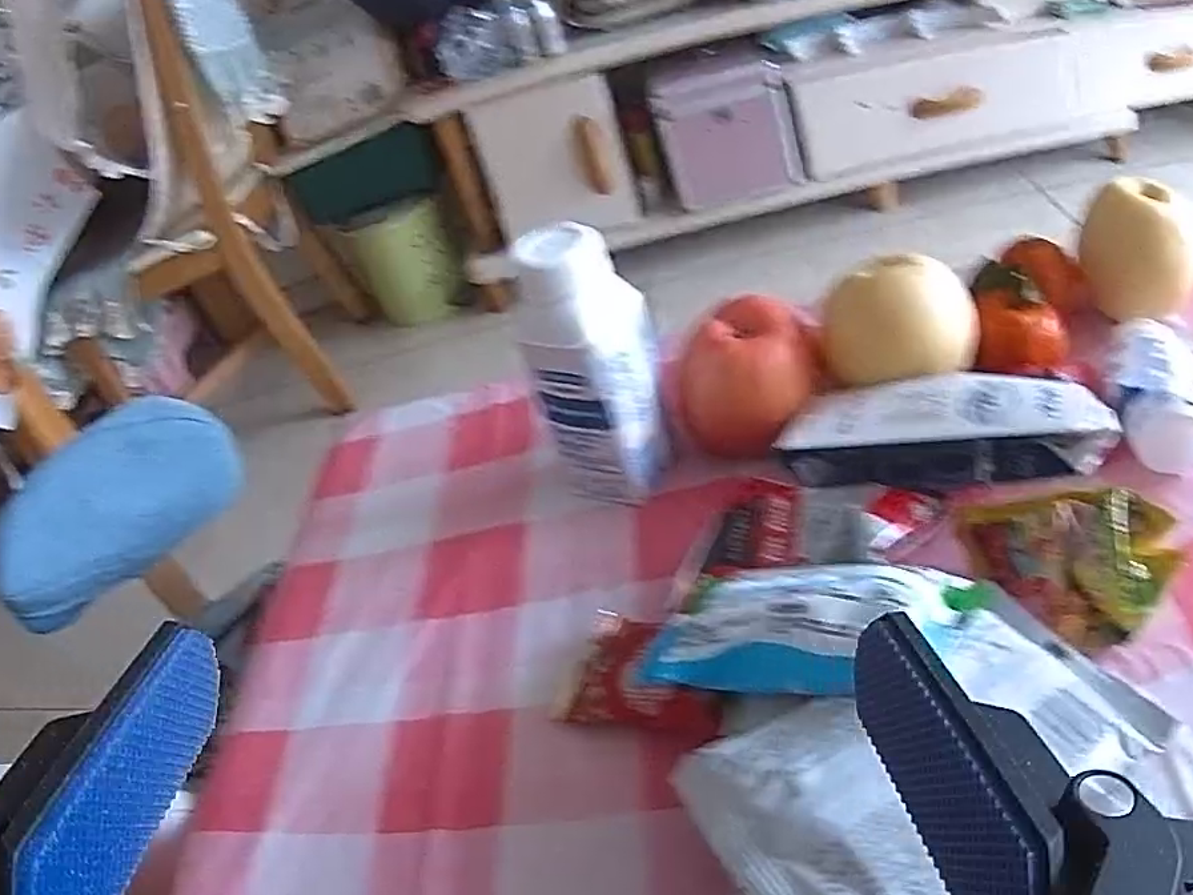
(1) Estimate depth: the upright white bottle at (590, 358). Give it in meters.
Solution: 0.354 m.
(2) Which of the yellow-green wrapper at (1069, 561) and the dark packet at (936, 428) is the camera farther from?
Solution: The dark packet.
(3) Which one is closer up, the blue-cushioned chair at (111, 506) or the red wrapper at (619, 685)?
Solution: The red wrapper.
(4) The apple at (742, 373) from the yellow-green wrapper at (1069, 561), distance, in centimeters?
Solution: 17.2 cm.
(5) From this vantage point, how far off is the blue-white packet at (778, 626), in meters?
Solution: 0.248 m.
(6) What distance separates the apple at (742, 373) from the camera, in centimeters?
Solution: 37.1 cm.
